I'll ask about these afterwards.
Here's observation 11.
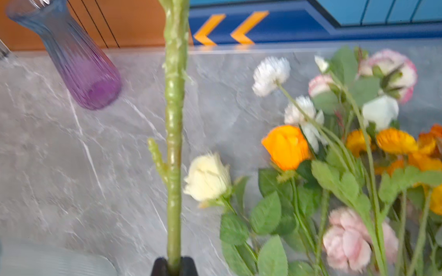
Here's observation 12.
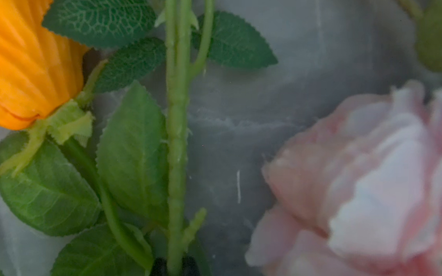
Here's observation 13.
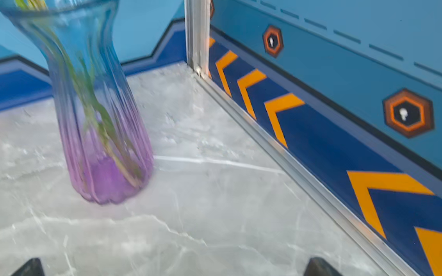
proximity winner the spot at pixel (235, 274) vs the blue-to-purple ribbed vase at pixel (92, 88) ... the blue-to-purple ribbed vase at pixel (92, 88)
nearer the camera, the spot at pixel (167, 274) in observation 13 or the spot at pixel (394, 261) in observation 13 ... the spot at pixel (167, 274) in observation 13
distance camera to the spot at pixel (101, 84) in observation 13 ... 23.7 cm
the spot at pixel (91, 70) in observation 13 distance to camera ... 22.3 cm
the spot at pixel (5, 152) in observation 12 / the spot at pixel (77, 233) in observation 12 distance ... 4.4 cm
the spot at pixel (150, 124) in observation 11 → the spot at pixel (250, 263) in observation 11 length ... 27.2 cm
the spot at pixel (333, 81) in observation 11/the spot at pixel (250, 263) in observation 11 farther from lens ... the spot at pixel (333, 81) in observation 11
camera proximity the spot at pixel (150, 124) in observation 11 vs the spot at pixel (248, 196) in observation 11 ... the spot at pixel (248, 196) in observation 11
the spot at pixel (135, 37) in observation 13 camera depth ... 52.3 cm
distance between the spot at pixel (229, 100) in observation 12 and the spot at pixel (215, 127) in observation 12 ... 1.2 cm
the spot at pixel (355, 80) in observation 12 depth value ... 10.6 cm
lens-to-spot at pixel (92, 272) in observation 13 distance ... 25.5 cm
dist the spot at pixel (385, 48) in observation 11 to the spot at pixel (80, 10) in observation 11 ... 62.7 cm
